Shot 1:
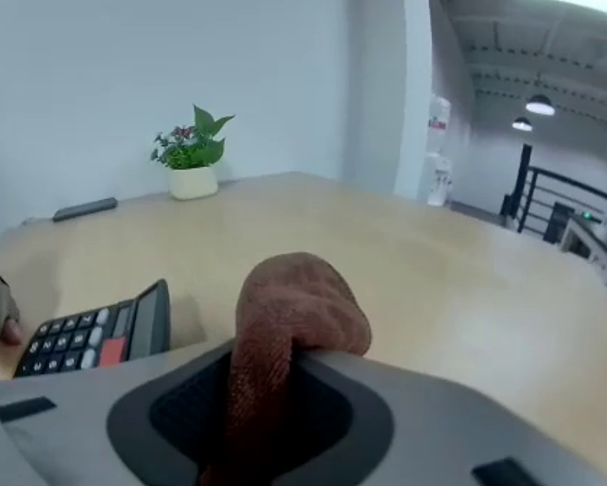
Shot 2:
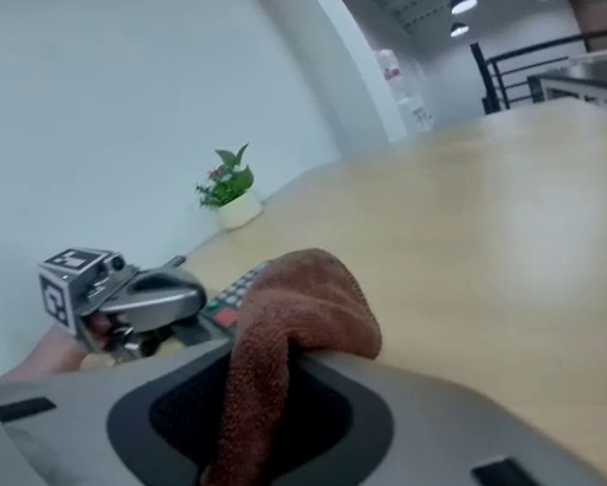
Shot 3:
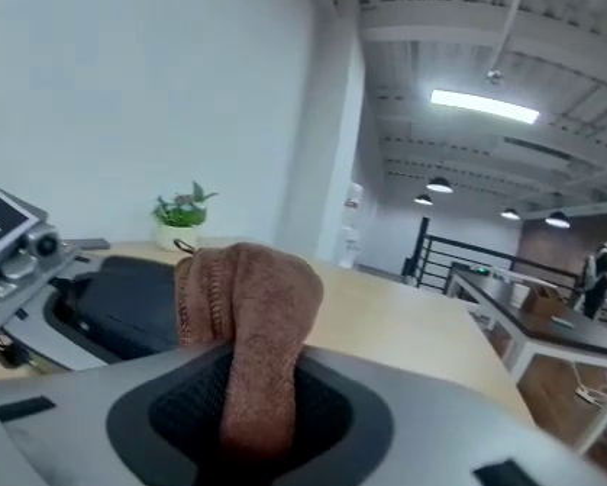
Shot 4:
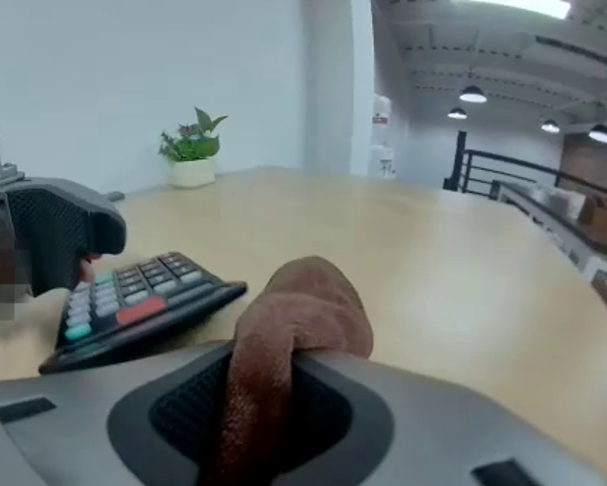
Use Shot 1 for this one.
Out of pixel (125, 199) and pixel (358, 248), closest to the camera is pixel (358, 248).
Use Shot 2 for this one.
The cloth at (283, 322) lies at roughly 94 mm from the camera.
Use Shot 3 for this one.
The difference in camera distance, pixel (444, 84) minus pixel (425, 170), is -2796 mm.
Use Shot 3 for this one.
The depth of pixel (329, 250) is 1892 mm.
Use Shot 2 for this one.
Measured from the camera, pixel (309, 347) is 95 mm away.
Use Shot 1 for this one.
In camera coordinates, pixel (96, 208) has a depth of 380 mm.
